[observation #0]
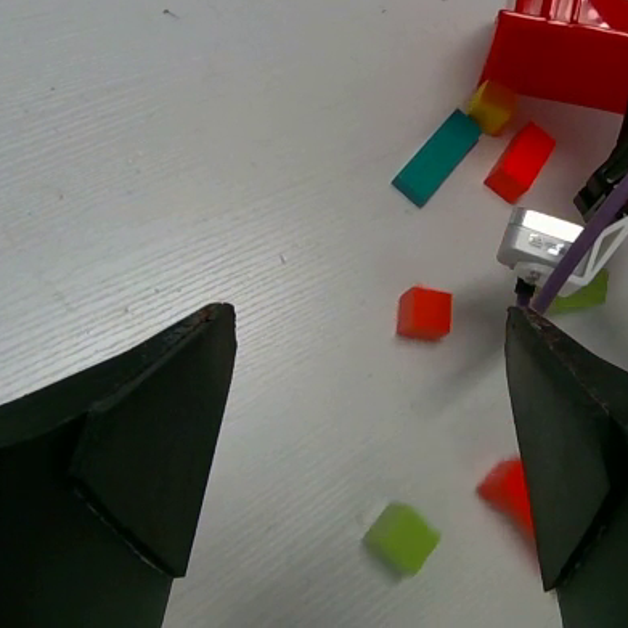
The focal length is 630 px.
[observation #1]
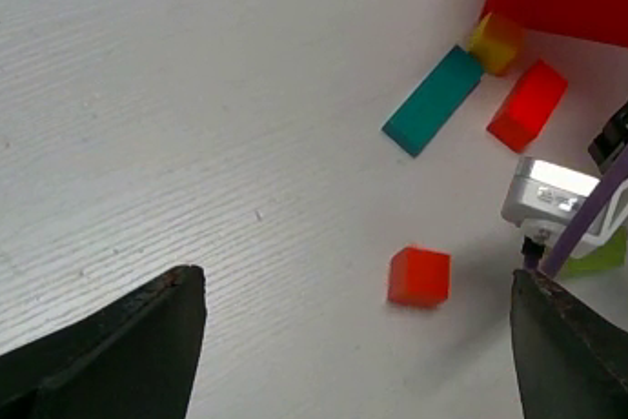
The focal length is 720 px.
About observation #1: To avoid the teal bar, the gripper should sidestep left.
